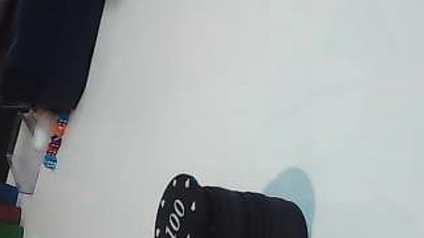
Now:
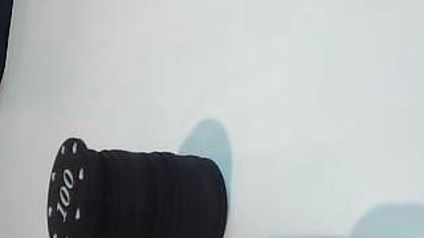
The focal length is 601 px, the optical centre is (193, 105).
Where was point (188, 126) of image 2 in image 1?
[270, 169]
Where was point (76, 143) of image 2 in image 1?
[189, 179]
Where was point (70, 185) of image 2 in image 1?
[181, 214]
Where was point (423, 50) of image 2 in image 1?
out of view
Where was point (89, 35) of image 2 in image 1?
[178, 72]
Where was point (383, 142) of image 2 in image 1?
out of view
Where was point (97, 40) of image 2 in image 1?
[186, 79]
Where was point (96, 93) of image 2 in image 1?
[181, 126]
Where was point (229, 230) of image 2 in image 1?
out of view
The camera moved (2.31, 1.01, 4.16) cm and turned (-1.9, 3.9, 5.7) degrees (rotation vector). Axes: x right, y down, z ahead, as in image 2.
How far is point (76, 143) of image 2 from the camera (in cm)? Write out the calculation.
In image 1: (189, 179)
Lens distortion: small
Without the rotation = (189, 179) rotated by (1.9, -3.9, -5.7) degrees = (155, 161)
Shift in x = 155 - 76 = 79 px
Pixels from centre = 155 - 193 = -38 px
Depth = (focal length * move right - pixels from centre * move ahead) / shift = (601 * 2.31 - (-38) * 4.16) / 79 = (1388.31 - (-158.08)) / 79 = 1546.39 / 79 = 19.6 cm
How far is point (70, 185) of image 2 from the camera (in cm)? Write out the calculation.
In image 1: (181, 214)
Lens distortion: small
Without the rotation = (181, 214) rotated by (1.9, -3.9, -5.7) degrees = (150, 197)
Shift in x = 150 - 70 = 80 px
Pixels from centre = 150 - 193 = -43 px
Depth = (focal length * move right - pixels from centre * move ahead) / shift = (601 * 2.31 - (-43) * 4.16) / 80 = (1388.31 - (-178.88)) / 80 = 1567.19 / 80 = 19.6 cm
